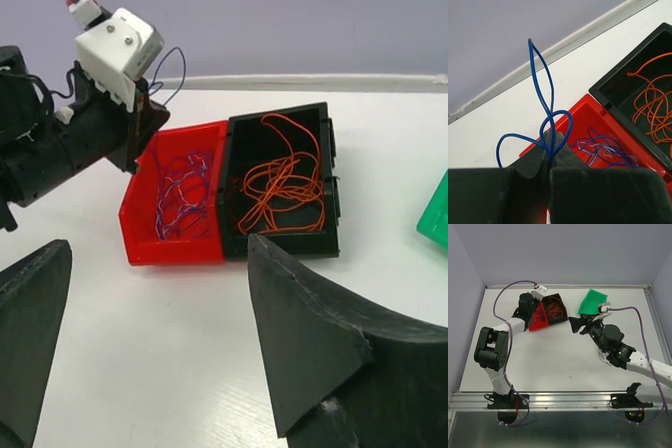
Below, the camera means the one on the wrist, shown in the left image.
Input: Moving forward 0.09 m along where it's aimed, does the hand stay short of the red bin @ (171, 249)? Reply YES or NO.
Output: YES
